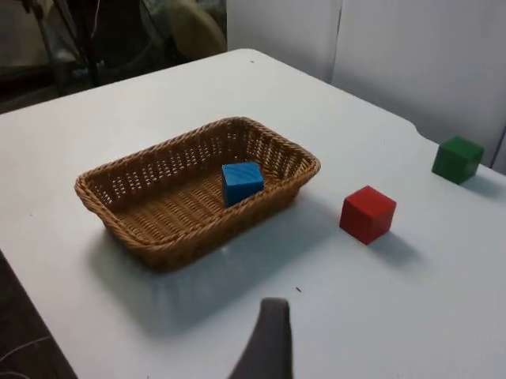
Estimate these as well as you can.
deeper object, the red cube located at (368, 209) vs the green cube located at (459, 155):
The green cube
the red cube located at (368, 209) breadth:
73 mm
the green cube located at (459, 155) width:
65 mm
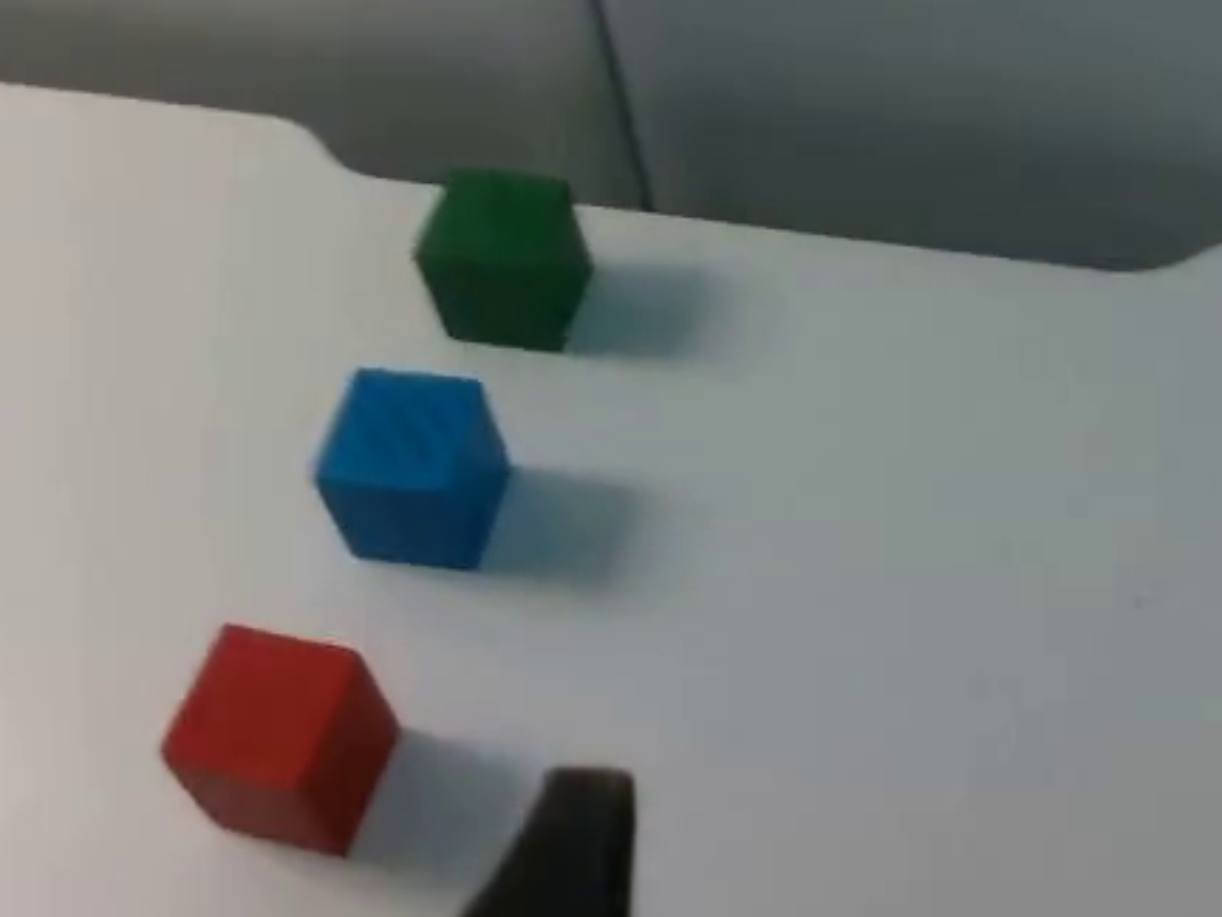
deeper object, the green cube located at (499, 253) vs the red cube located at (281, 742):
The green cube
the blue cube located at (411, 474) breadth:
71 mm
